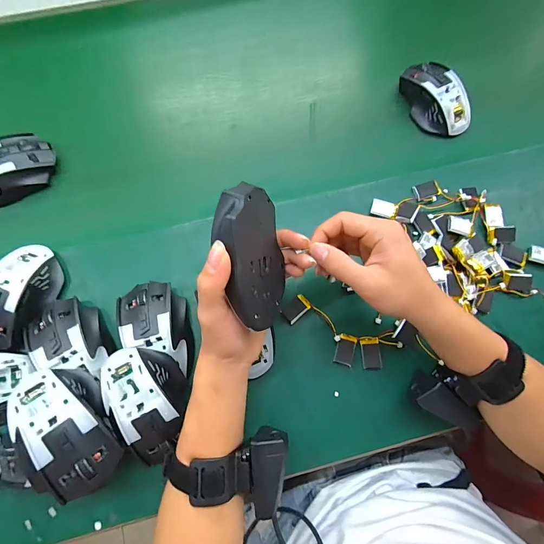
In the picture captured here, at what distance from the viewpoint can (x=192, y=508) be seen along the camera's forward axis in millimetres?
274

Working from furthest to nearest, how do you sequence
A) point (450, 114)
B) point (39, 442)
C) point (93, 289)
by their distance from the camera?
point (450, 114)
point (93, 289)
point (39, 442)

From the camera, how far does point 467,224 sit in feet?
1.304

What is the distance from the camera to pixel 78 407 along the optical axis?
0.294m

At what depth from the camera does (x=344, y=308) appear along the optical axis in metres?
0.377

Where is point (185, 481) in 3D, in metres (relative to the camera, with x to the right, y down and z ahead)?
(-0.074, 0.179, 0.279)

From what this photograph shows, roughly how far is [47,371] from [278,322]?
0.773 ft

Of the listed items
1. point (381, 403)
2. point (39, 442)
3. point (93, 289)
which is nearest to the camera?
point (39, 442)

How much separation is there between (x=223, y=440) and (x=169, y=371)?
3.37 inches

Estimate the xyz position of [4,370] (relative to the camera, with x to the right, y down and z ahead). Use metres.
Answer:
(-0.280, 0.103, 0.344)

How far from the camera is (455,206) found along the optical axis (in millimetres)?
421

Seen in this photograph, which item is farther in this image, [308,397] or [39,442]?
[308,397]

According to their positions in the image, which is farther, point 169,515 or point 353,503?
point 353,503

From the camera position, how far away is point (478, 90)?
1507 millimetres

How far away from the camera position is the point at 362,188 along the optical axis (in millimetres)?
419

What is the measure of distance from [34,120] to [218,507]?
30.33 inches

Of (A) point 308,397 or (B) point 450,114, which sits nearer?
(A) point 308,397

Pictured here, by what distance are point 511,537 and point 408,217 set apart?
35.8cm

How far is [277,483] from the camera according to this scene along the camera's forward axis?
0.954 feet

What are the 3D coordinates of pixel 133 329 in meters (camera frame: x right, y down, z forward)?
(-0.143, 0.059, 0.338)

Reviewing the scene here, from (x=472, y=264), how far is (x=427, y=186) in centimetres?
11.4

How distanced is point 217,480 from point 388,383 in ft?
0.652

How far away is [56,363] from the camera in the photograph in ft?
1.076
